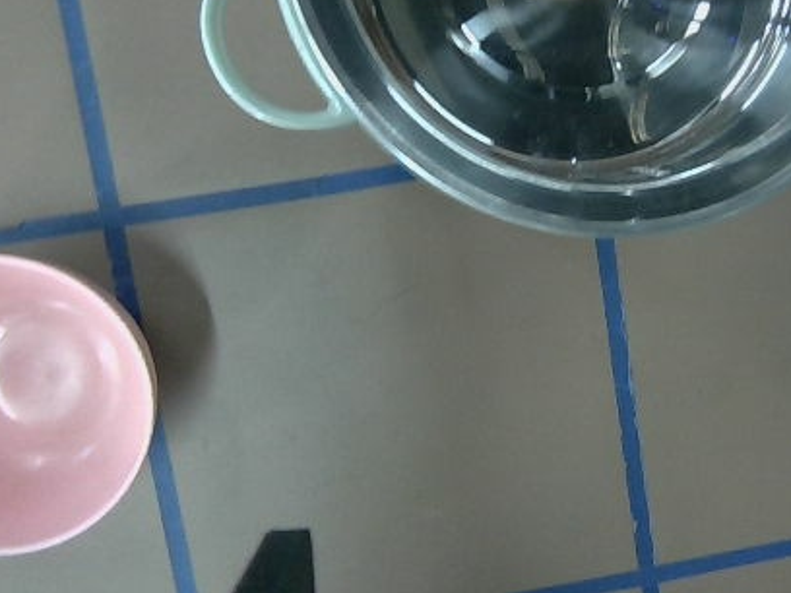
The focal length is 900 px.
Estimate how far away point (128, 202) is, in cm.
43.7
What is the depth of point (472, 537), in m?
0.475
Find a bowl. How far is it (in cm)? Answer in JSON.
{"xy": [22, 388], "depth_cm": 43.2}
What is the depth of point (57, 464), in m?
0.430
